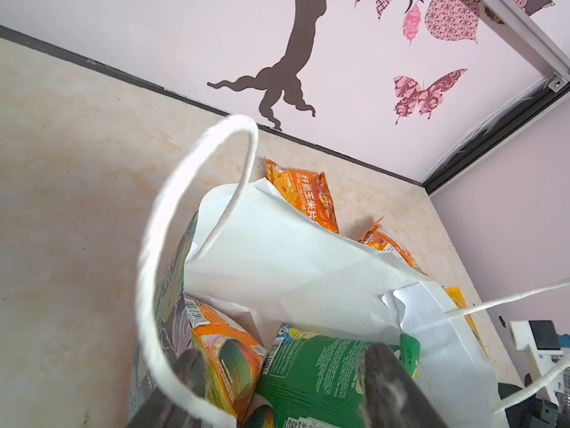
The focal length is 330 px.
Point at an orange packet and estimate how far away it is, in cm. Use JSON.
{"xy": [302, 186], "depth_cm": 62.8}
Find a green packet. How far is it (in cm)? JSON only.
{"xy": [305, 426], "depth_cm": 24.9}
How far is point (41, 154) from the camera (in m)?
0.411
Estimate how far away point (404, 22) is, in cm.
64.3
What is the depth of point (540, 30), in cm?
65.4
